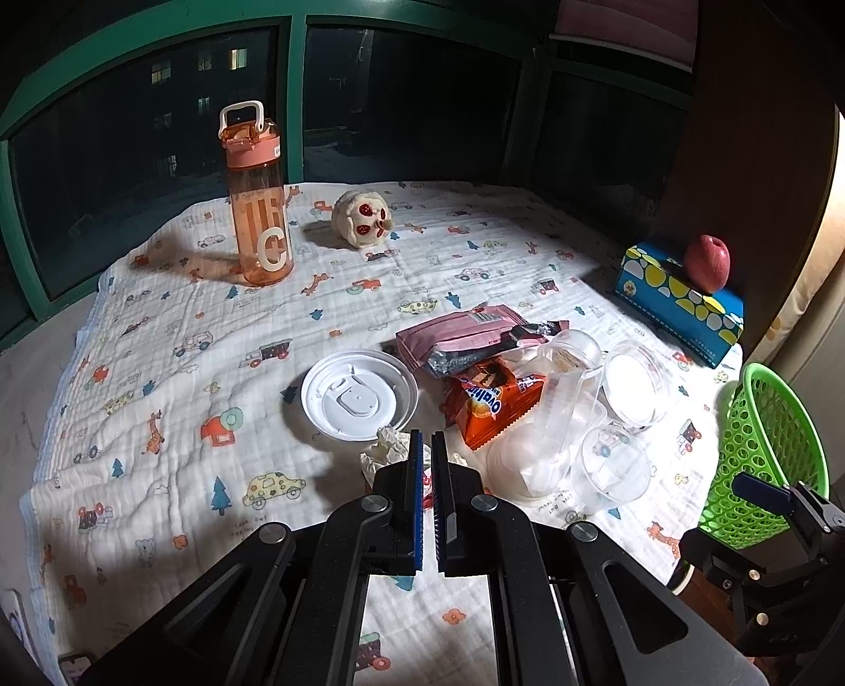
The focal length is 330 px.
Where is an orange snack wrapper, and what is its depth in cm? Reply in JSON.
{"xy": [485, 399], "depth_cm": 22.4}
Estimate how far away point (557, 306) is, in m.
0.41
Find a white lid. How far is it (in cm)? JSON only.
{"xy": [353, 394], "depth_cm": 27.3}
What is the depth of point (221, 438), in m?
0.23
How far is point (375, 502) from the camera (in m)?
0.08
